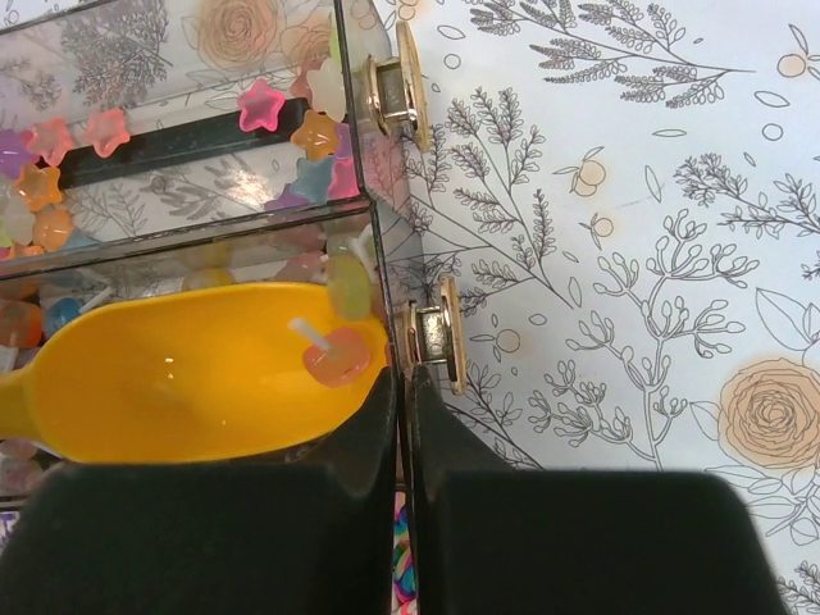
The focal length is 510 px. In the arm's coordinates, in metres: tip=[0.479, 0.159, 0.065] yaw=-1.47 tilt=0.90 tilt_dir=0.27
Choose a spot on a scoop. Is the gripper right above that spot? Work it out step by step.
Scoop: at (186, 377)
Spot straight below the gripper: (435, 362)
Gap right in the image ≈ -0.090 m
Gap up in the image ≈ -0.005 m
Image right, in the arm's axes = (cos(yaw), sin(yaw)) = (cos(-1.47), sin(-1.47)) = (0.101, -0.995)
Image up, in the arm's axes = (-sin(yaw), cos(yaw)) = (0.995, 0.101)
Move = gap right × image right + gap up × image up = -0.090 × (0.101, -0.995) + (-0.005) × (0.995, 0.101) = (-0.014, 0.089) m
Target = tip + move = (0.479, 0.159) + (-0.014, 0.089) = (0.465, 0.248) m
Distance to move = √((-0.014)² + 0.089²) = 0.090 m
Lined up (within 0.02 m)? 0.090 ≥ 0.02, so no
